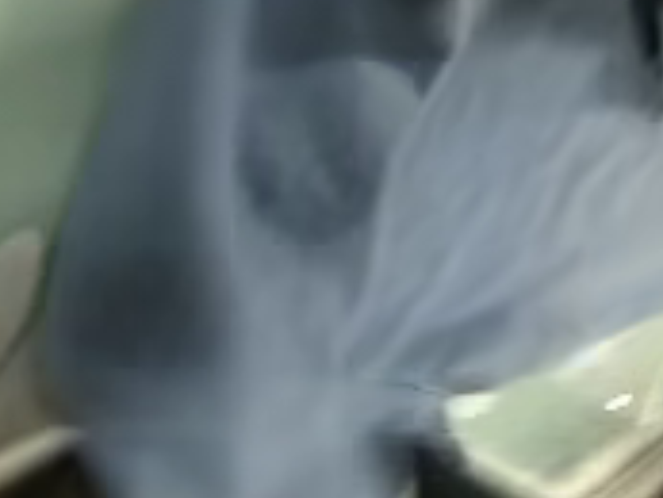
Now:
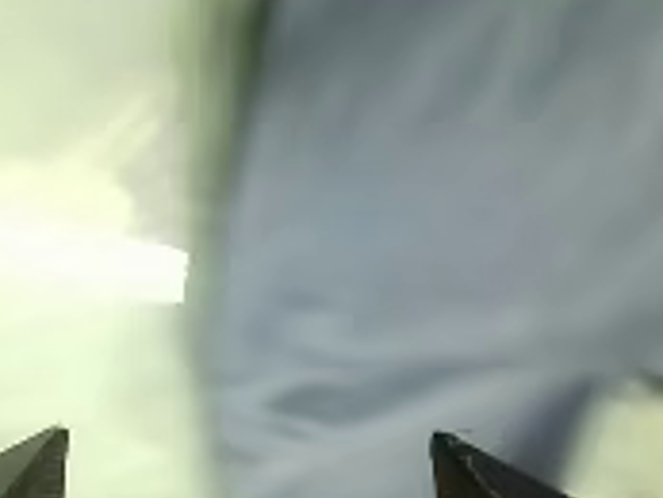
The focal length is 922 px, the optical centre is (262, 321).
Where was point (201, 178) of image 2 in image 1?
out of view
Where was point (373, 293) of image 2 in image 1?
out of view
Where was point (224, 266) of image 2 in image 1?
out of view
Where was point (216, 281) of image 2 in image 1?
out of view
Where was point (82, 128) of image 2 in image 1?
out of view
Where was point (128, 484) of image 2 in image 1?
out of view
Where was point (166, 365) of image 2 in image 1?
out of view
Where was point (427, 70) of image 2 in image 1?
out of view
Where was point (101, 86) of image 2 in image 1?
out of view
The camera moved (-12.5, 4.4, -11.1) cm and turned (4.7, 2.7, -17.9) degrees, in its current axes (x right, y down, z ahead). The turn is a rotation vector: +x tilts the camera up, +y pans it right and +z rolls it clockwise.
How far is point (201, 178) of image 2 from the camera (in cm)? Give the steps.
In image 1: out of view, so can't triangulate
Estimated depth: about 19.5 cm
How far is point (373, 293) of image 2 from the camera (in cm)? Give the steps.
In image 1: out of view, so can't triangulate
Estimated depth: about 25.3 cm
